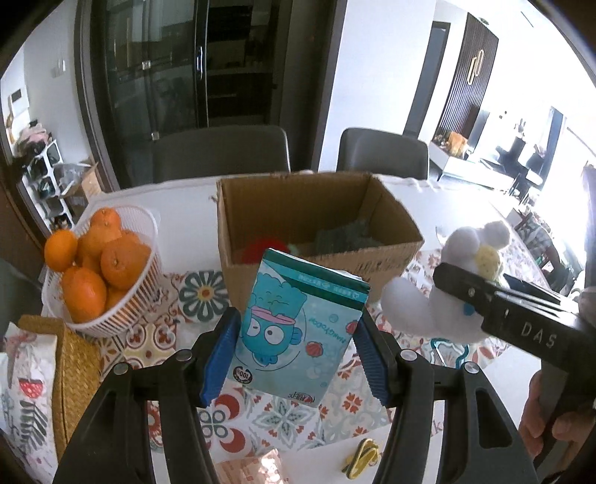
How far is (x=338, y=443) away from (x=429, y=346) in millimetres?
213

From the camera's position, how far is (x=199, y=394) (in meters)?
0.058

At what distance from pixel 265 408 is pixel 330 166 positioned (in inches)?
60.21

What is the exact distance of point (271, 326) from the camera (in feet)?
0.322

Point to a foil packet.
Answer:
(246, 469)

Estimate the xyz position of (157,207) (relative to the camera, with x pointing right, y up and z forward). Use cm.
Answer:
(-32.0, 10.6, 45.6)

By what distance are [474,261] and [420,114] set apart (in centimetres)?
320.1

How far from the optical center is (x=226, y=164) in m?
0.542

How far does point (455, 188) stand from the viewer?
2.244ft

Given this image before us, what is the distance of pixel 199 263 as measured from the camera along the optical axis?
0.373m

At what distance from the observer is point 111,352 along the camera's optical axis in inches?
9.64

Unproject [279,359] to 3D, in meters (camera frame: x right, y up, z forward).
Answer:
(-0.007, -0.048, 0.097)

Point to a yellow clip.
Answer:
[363,462]

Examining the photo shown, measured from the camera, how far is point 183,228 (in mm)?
423

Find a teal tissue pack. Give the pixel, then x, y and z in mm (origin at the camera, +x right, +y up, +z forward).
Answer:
(298,331), at (1, -35, 97)

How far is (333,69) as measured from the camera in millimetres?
968

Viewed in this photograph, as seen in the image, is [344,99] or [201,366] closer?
[201,366]

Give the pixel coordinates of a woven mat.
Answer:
[75, 369]

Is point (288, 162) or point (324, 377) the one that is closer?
point (324, 377)

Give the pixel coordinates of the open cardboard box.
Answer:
[395, 257]

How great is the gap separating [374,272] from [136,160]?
66.50 inches
